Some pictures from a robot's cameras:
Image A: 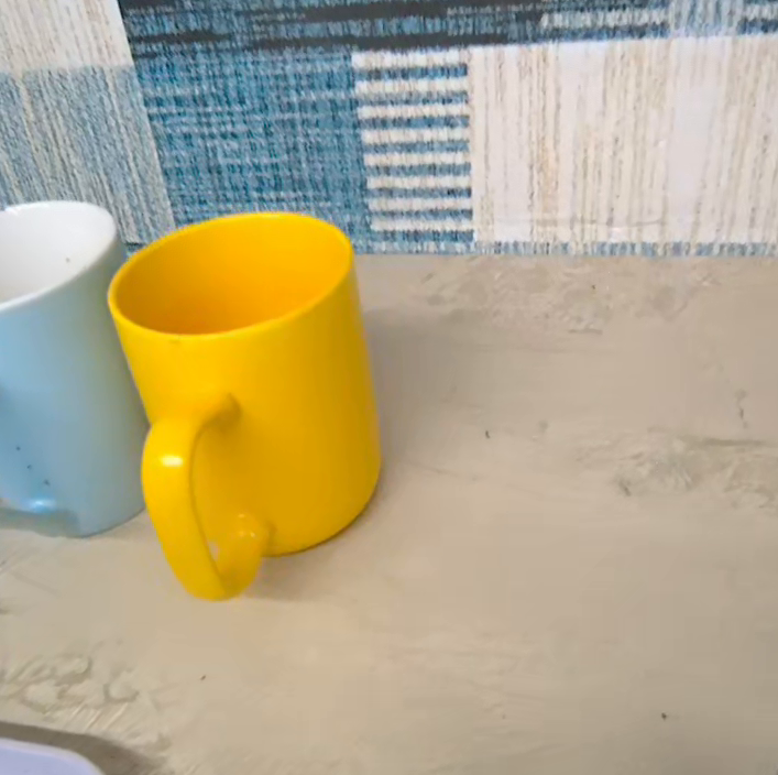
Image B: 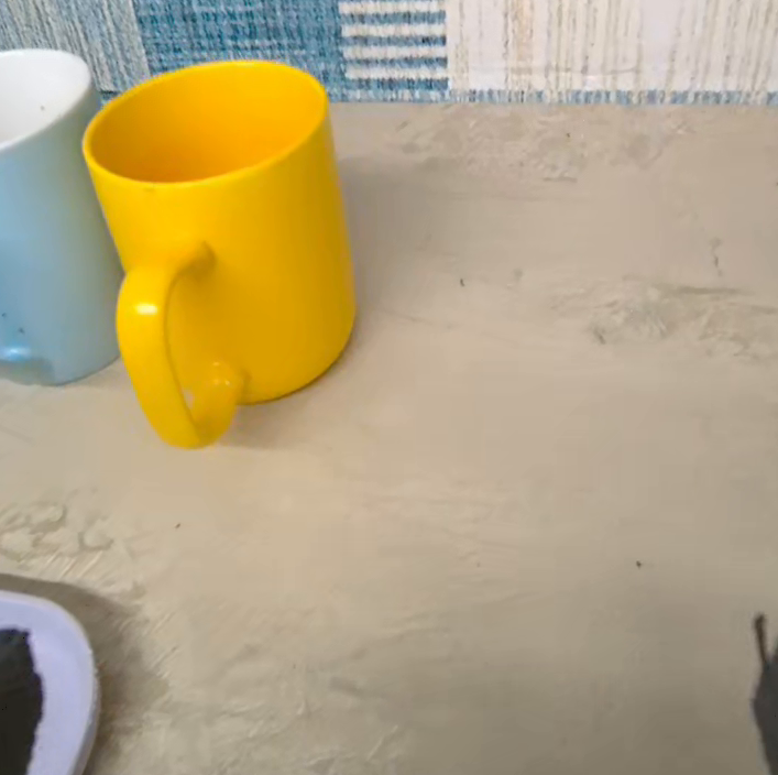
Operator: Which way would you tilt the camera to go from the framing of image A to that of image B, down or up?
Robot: down
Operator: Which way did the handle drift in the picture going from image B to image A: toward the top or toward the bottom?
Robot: toward the bottom
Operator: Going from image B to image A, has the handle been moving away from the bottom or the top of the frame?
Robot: the top
